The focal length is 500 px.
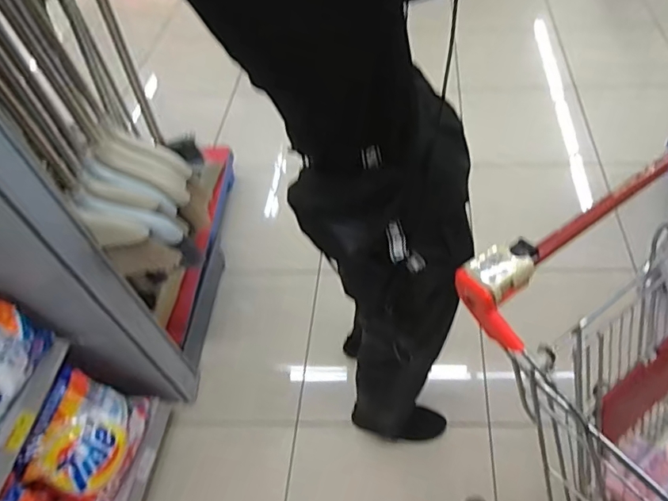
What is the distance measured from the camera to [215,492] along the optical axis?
5.090 feet

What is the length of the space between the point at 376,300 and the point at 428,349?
0.977ft

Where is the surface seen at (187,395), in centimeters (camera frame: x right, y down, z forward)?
(-45.2, 47.1, 167.5)

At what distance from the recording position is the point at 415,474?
1427mm

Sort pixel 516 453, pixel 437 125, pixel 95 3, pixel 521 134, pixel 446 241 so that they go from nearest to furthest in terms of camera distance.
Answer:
pixel 437 125 < pixel 446 241 < pixel 516 453 < pixel 95 3 < pixel 521 134

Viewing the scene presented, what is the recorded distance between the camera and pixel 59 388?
134.3cm

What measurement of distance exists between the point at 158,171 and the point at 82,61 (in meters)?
0.425

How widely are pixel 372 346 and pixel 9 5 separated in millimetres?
984

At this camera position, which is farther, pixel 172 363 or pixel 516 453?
pixel 172 363

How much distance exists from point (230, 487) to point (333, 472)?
0.329 meters

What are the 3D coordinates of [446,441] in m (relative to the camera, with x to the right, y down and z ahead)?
(0.346, 0.577, 1.455)

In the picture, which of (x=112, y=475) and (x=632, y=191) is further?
(x=112, y=475)

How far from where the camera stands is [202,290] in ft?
6.100

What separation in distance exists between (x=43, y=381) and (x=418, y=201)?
106.6 centimetres

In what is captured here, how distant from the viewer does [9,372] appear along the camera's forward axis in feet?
3.959

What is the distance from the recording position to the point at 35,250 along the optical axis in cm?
125.2

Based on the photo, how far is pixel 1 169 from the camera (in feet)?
3.542

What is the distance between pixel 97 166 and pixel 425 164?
0.876 m

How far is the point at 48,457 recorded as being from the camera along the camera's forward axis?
1.288 m

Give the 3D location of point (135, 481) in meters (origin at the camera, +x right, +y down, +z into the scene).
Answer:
(-0.528, 0.635, 1.436)

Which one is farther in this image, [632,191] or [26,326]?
[26,326]

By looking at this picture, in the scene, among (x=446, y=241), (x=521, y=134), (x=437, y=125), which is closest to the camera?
(x=437, y=125)

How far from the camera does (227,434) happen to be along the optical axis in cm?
163.1
